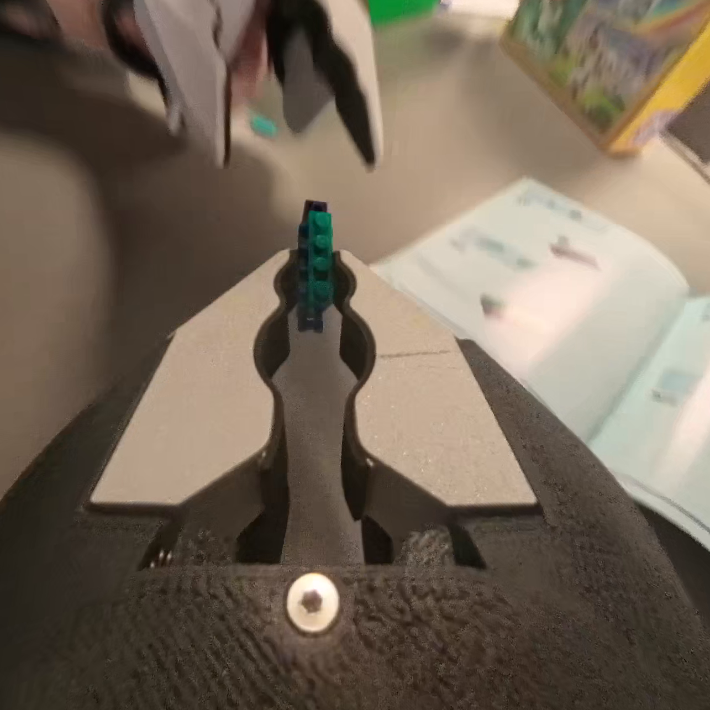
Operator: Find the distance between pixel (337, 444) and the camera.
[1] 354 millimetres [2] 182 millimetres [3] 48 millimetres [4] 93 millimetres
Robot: [2]
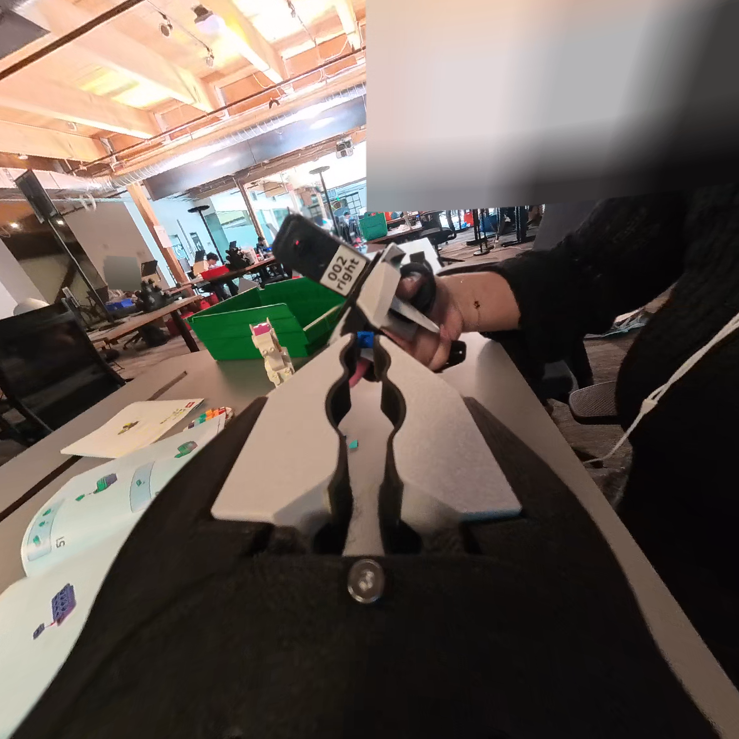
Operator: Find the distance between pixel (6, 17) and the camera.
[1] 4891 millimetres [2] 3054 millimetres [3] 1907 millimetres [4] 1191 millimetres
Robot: [3]
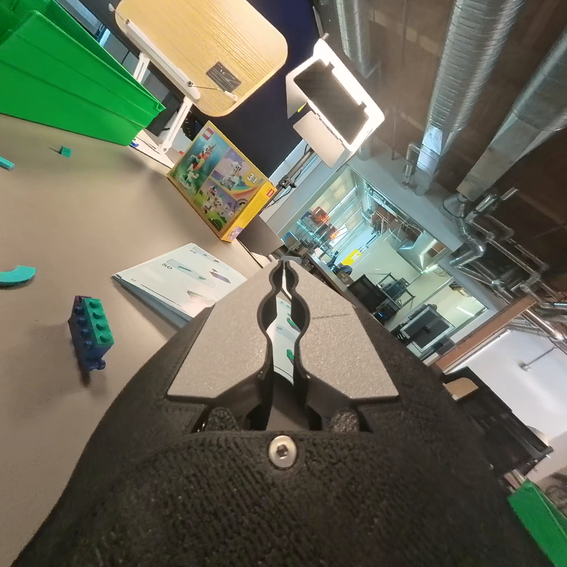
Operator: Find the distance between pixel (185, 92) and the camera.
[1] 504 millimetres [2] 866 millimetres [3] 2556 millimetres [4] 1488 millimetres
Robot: [1]
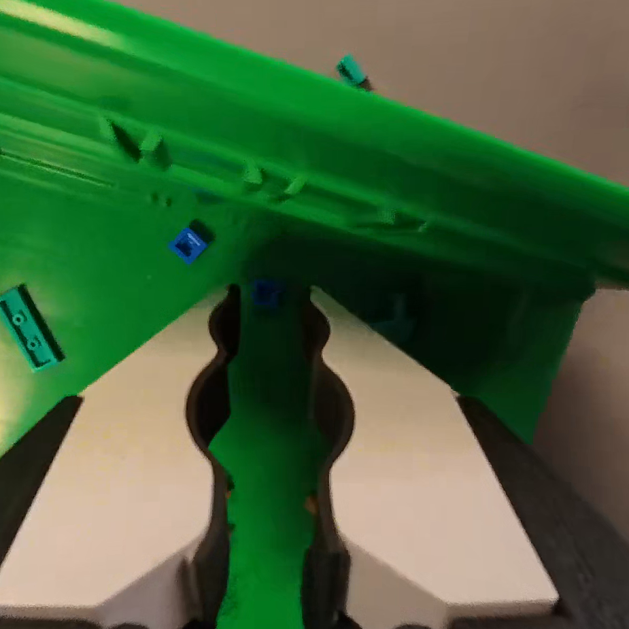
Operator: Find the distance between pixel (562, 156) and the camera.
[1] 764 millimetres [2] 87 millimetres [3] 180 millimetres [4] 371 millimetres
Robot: [3]
